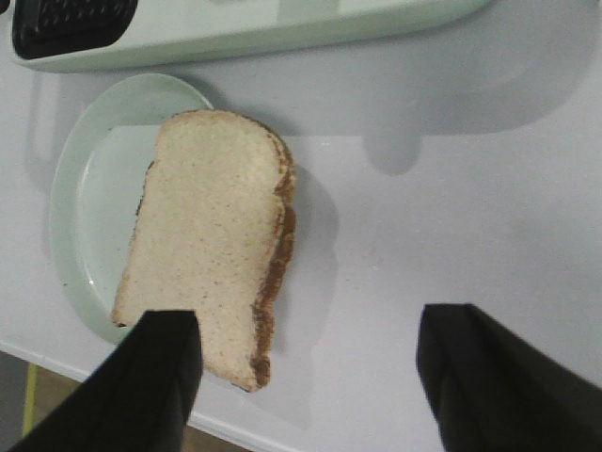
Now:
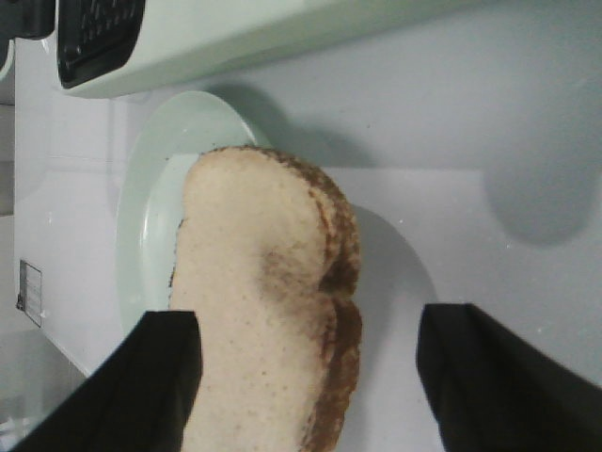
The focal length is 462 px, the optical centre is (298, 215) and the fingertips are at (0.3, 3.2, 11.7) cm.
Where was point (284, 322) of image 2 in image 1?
[247, 218]
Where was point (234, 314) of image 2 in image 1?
[204, 221]
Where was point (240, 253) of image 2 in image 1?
[210, 179]
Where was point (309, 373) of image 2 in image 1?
[266, 244]
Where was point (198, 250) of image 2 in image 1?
[169, 182]
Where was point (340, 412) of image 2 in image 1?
[280, 275]
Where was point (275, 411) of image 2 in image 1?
[237, 275]
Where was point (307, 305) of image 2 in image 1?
[264, 204]
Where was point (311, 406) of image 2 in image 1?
[267, 264]
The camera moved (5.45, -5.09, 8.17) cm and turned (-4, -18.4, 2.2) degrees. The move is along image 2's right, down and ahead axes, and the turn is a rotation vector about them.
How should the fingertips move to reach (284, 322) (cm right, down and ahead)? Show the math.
Match in image 1: (247, 218)
Lens distortion: small
With the camera's turn undone = (247, 218) rotated by (4, 18.4, -2.2) degrees = (397, 184)
Shift in y = 184 - 322 = -138 px
Pixels from centre = 184 - 215 = -31 px
Depth = (focal length * move down - pixels from centre * move ahead) / shift = (462 * (-5.09) - (-31) * 8.17) / (-138) = (-2351.58 - (-253.27)) / (-138) = -2098.31 / (-138) = 15.2 cm
Right of the camera = (x - centre x) * depth / focal length = (284 - 298) * 15.2 / 462 = -0.5 cm
Down from the camera = (y - centre y) * depth / focal length = (322 - 215) * 15.2 / 462 = 3.5 cm
From the fingertips = (right, down, depth) - fingertips = (-0.5, 3.5, 15.2) - (0.3, 3.2, 11.7) = (-0.8, 0.3, 3.5) cm
Would closing now pinch that exact spot? no
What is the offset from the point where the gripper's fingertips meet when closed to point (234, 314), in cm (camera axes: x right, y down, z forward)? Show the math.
Match in image 1: (204, 221)
Lens distortion: small
With the camera's turn undone = (204, 221) rotated by (4, 18.4, -2.2) degrees = (354, 189)
Shift in y = 189 - 314 = -125 px
Pixels from centre = 189 - 215 = -26 px
Depth = (focal length * move down - pixels from centre * move ahead) / shift = (462 * (-5.09) - (-26) * 8.17) / (-125) = (-2351.58 - (-212.42)) / (-125) = -2139.16 / (-125) = 17.1 cm
Right of the camera = (x - centre x) * depth / focal length = (234 - 298) * 17.1 / 462 = -2.4 cm
Down from the camera = (y - centre y) * depth / focal length = (314 - 215) * 17.1 / 462 = 3.7 cm
From the fingertips = (right, down, depth) - fingertips = (-2.4, 3.7, 17.1) - (0.3, 3.2, 11.7) = (-2.7, 0.5, 5.4) cm
Would closing now pinch that exact spot? no
